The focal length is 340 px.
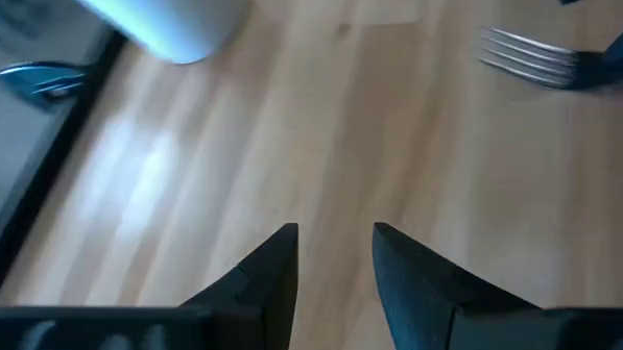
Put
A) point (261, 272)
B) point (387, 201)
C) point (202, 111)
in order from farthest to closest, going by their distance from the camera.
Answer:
point (202, 111), point (387, 201), point (261, 272)

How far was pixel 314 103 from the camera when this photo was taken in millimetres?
220

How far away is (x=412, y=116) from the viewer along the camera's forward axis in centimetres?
19.0

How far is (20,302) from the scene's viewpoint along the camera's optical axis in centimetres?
24.7

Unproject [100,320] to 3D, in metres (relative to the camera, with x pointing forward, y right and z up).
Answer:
(0.034, -0.022, -0.015)

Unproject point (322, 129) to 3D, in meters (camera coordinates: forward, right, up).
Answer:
(0.209, 0.007, 0.028)

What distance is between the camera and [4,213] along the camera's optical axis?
27.2cm

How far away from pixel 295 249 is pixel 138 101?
10.46 inches

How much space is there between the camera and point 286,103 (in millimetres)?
229

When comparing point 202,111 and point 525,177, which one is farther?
point 202,111

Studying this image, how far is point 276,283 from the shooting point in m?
0.07

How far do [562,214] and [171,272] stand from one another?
0.21 m

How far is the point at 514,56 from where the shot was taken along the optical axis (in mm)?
182

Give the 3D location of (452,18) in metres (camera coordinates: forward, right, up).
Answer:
(0.207, 0.086, 0.096)

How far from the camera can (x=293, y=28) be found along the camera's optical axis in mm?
257

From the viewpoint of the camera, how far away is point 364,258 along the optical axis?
0.552 ft

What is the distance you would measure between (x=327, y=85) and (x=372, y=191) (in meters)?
0.08

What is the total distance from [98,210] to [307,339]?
7.63 inches

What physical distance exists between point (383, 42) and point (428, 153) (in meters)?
0.09

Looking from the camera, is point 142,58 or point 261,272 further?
point 142,58

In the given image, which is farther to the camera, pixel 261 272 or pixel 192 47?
pixel 192 47

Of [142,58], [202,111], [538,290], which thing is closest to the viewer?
[538,290]

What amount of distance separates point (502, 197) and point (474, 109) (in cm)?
5.0
